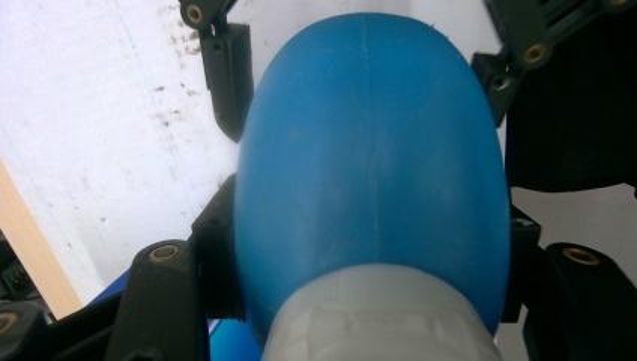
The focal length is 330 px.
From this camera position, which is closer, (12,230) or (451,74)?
(451,74)

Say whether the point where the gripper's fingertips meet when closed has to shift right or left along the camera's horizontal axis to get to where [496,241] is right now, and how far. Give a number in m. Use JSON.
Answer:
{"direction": "right", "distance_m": 0.028}

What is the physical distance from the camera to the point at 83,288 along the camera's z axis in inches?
16.20

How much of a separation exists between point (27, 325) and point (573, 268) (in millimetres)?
103

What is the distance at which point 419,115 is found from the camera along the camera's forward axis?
68mm

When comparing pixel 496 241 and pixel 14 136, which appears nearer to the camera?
pixel 496 241

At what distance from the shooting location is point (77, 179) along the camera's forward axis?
34.4 cm

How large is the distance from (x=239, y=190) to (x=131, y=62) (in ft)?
0.906

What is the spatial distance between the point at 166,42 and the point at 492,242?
0.966 feet

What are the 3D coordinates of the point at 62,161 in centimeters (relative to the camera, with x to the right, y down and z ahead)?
(-26.8, -2.0, 33.8)

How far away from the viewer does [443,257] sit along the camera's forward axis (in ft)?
0.213

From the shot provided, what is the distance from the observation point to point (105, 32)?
0.912 feet

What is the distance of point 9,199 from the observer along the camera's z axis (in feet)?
1.225

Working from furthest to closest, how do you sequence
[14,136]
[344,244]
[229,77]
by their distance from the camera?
[14,136]
[229,77]
[344,244]

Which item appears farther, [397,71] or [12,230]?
[12,230]

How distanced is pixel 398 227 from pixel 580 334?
0.112 ft

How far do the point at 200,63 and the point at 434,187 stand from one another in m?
0.264

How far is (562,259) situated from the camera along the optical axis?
0.068 meters

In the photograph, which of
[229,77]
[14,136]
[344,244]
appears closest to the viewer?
[344,244]

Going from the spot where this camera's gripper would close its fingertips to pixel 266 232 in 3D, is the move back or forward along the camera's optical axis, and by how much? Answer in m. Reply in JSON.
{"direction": "back", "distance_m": 0.044}

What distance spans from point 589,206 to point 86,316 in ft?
4.063

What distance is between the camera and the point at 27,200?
14.43 inches

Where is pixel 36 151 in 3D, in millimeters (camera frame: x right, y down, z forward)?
(-294, -31, 338)

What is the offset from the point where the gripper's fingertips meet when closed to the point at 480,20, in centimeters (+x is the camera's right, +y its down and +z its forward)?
(10.7, -12.4, 12.1)

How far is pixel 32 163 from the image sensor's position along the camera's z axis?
0.345 meters

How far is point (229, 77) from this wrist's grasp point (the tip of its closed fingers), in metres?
0.062

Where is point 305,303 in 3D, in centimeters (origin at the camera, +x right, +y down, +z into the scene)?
(-0.2, 2.1, 5.6)
